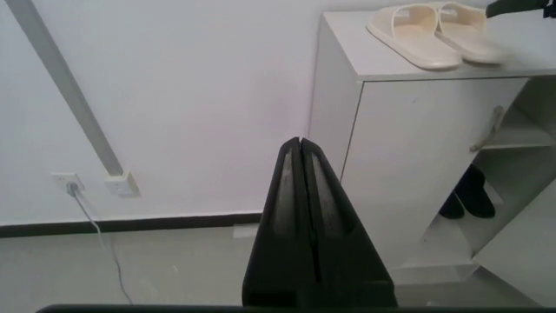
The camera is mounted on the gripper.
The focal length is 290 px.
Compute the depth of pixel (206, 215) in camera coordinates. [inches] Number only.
34.8
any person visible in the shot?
No, nobody in view.
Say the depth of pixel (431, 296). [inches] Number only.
32.3
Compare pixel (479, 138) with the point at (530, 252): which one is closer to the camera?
pixel (479, 138)
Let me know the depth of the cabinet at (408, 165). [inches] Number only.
17.8
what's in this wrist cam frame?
A white cabinet with a pair of cream slippers on top and dark shoes inside stands against a white wall with outlets, with the black gripper in the foreground.
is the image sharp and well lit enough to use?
Yes, it's evenly lit and mostly clear, though a little soft and dull.
